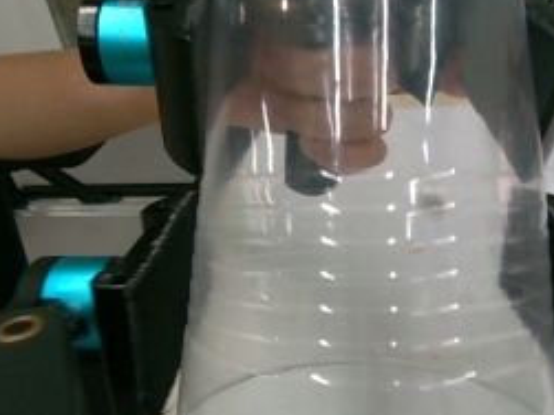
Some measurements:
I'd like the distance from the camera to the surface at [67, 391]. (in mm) Depth: 51 mm.
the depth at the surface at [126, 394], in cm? Close to 7.1 cm.
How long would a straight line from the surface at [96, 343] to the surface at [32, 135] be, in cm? I'd say 35.4 cm.
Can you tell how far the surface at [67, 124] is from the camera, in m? 0.367 m, roughly.
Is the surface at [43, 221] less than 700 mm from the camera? No
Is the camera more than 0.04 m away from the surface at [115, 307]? Yes
